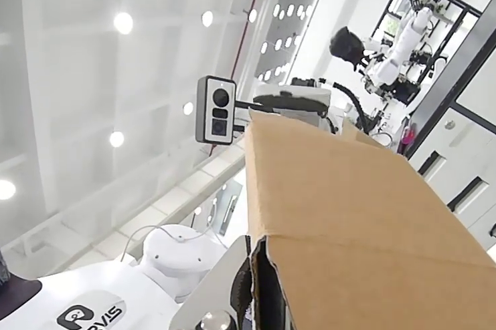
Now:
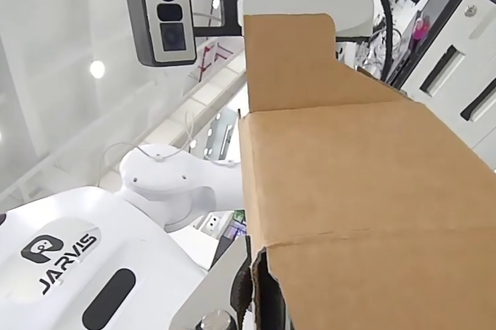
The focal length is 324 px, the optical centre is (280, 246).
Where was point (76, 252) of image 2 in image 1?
[104, 322]
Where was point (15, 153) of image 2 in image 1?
[26, 209]
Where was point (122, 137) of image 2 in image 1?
[131, 201]
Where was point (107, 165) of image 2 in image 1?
[113, 226]
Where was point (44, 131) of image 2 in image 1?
[57, 190]
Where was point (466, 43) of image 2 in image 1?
[447, 150]
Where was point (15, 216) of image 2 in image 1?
[50, 285]
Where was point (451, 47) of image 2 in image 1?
[434, 152]
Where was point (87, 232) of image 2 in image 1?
[114, 304]
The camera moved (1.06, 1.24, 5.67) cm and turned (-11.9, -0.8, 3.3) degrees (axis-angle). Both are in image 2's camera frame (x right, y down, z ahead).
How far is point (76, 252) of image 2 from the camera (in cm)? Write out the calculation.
In image 1: (104, 322)
Lens distortion: small
Without the rotation = (104, 322) rotated by (11.9, 0.8, -3.3) degrees = (117, 263)
Shift in x = 117 - 76 = 41 px
Pixels from centre = 117 - 280 = -163 px
Depth = (focal length * move right - pixels from centre * move ahead) / shift = (324 * 1.06 - (-163) * 5.67) / 41 = (343.44 - (-924.21)) / 41 = 1267.65 / 41 = 30.9 cm
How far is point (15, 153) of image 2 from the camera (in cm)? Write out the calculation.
In image 1: (26, 209)
Lens distortion: small
Without the rotation = (26, 209) rotated by (11.9, 0.8, -3.3) degrees = (19, 154)
Shift in x = 19 - 15 = 4 px, too small to triangulate
Depth by eye ≈ 386.1 cm
